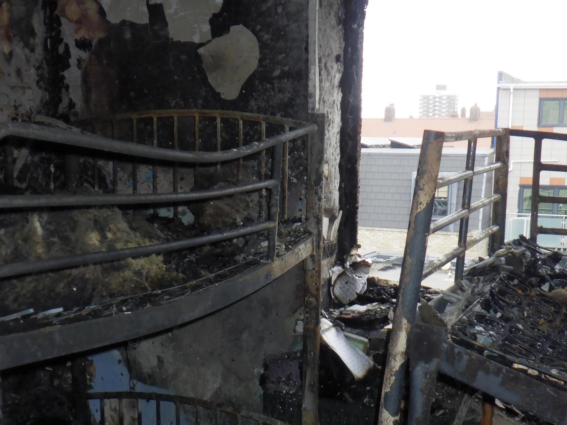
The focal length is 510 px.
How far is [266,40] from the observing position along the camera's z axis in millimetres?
2644

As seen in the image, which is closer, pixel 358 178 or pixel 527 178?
pixel 358 178

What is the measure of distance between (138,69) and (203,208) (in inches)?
34.6

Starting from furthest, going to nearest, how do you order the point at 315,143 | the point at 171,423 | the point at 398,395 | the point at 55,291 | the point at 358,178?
the point at 358,178 > the point at 171,423 > the point at 315,143 > the point at 398,395 > the point at 55,291

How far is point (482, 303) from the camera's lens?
252cm

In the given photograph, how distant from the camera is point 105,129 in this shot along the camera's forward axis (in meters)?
2.79

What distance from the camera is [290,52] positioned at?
2.61 metres

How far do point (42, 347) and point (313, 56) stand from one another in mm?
1903

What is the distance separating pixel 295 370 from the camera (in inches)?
110

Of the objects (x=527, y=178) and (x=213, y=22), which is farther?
(x=527, y=178)

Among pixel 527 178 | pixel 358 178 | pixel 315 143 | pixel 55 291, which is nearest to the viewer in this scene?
pixel 55 291

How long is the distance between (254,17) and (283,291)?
4.80 ft

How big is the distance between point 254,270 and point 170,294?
0.36 meters

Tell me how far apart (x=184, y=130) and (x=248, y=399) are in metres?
1.56

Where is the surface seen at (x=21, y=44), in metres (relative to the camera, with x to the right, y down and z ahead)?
(-1.43, -0.92, 2.75)

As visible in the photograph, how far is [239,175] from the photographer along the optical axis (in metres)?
2.64

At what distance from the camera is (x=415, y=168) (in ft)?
32.7

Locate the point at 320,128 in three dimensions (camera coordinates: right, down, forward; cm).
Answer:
(18, -42, 251)

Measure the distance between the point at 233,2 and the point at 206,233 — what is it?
134cm

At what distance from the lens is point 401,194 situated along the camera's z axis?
1021cm

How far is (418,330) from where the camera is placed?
1.96 meters

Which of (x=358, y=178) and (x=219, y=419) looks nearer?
(x=219, y=419)

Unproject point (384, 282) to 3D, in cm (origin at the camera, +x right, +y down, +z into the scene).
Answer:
(73, 51, 366)
